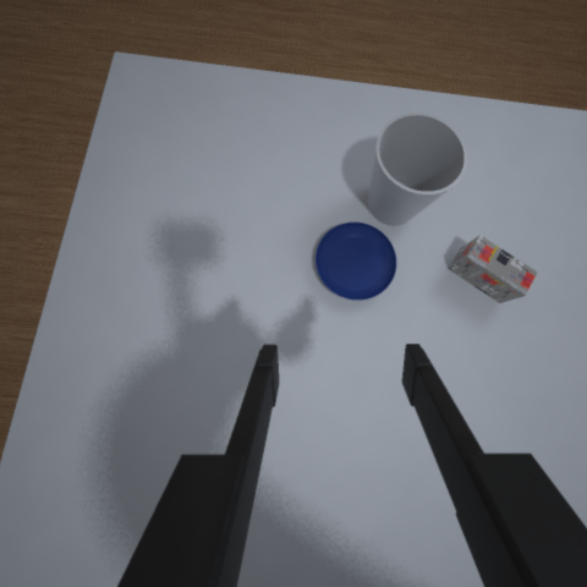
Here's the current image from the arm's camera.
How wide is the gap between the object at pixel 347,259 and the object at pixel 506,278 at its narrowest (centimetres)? 7 cm
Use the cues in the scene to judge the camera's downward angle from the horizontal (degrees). 77 deg
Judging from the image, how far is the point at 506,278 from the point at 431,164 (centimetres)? 14 cm
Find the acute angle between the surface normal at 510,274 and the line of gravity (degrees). 0 deg
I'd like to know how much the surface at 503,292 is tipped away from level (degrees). 90 deg
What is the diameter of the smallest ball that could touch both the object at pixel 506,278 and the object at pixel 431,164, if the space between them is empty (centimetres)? 6 cm
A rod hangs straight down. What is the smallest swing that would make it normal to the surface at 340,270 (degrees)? 0 deg
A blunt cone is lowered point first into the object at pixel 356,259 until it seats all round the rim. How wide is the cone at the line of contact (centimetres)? 9 cm
